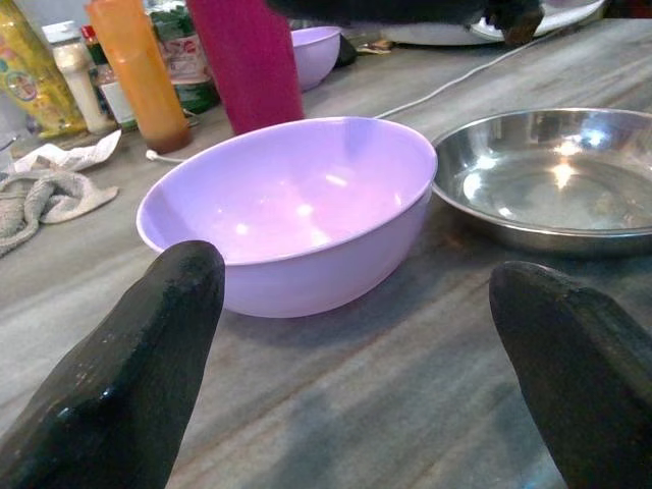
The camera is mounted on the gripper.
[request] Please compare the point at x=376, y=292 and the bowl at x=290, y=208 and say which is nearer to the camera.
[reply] point at x=376, y=292
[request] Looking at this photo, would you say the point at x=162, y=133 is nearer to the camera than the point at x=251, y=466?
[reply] no
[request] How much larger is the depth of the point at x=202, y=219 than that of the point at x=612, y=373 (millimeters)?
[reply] 169
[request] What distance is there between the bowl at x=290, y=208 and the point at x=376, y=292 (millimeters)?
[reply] 85
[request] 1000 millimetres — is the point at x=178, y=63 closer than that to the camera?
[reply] yes
